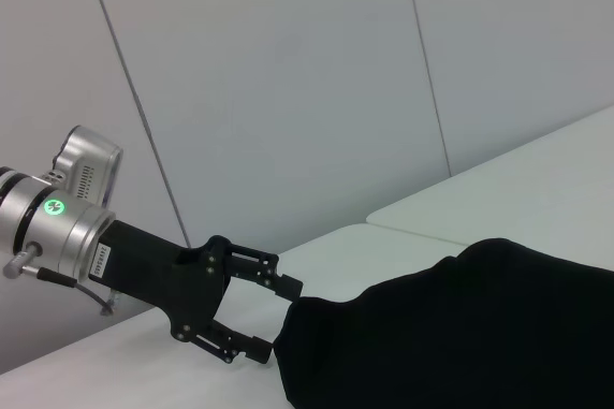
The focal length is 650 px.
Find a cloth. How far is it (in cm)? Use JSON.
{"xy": [509, 355], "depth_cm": 45.0}
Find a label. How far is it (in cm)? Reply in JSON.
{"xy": [103, 250], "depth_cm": 49.9}
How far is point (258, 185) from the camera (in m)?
0.856
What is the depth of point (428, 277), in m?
0.591
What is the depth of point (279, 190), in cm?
87.1
